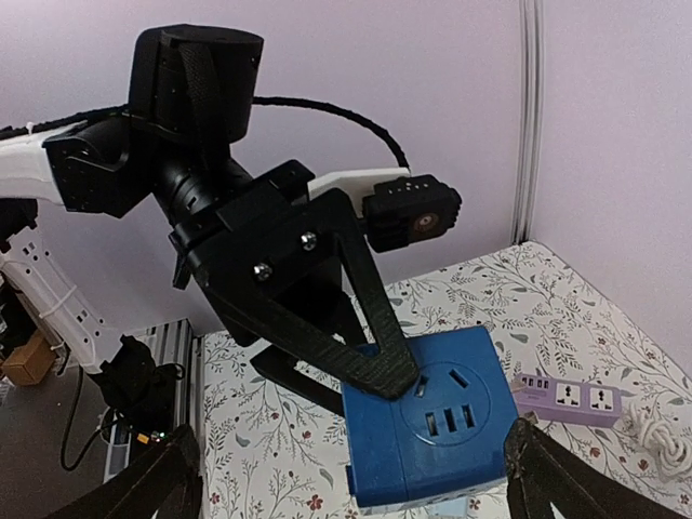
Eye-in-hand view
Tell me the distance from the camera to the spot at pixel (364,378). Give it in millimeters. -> 118 mm
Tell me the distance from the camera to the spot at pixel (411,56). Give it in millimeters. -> 530 mm
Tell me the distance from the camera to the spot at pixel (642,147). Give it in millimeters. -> 410 mm
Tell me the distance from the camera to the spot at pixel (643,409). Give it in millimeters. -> 371 mm
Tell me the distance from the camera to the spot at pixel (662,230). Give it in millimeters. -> 411 mm
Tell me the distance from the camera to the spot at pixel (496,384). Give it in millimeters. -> 118 mm
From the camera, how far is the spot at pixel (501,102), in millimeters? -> 613 mm
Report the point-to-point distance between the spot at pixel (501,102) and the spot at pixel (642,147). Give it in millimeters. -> 283 mm
